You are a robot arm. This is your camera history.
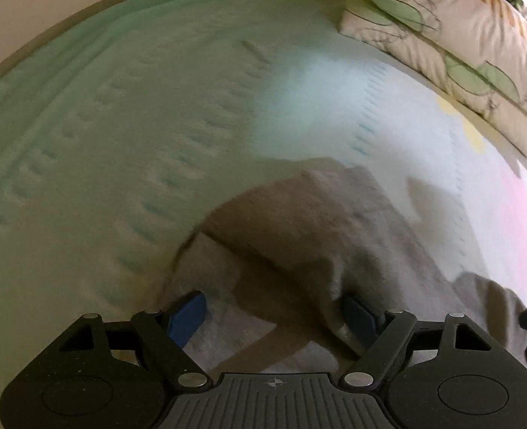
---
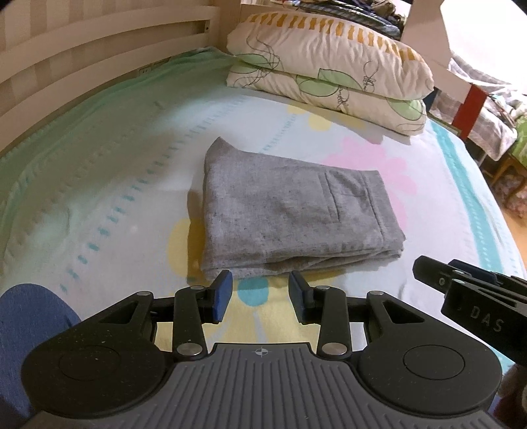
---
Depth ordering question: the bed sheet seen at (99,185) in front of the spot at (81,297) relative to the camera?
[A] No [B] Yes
[A] No
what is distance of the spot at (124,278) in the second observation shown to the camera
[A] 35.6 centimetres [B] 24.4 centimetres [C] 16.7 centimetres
[B] 24.4 centimetres
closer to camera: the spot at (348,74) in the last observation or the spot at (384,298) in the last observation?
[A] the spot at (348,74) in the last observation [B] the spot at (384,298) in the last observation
[B] the spot at (384,298) in the last observation
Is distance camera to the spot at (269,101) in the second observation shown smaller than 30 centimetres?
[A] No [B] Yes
[A] No
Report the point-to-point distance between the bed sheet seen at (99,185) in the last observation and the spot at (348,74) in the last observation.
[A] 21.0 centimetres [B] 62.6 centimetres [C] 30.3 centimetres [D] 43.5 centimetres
[B] 62.6 centimetres
